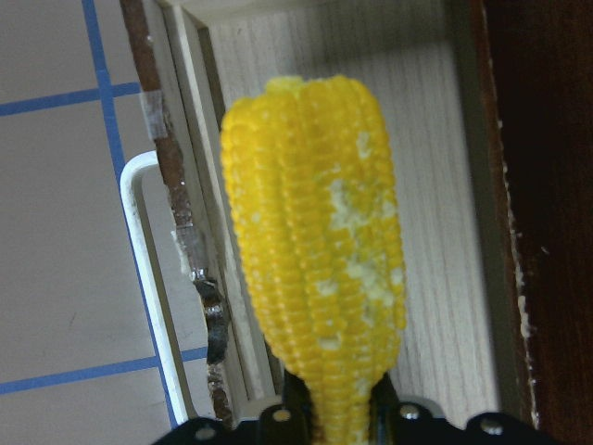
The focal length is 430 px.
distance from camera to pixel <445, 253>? 26.9 cm.
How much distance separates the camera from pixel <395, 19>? The depth is 25.2 cm.
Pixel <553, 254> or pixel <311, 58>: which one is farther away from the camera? Farther: pixel <311, 58>
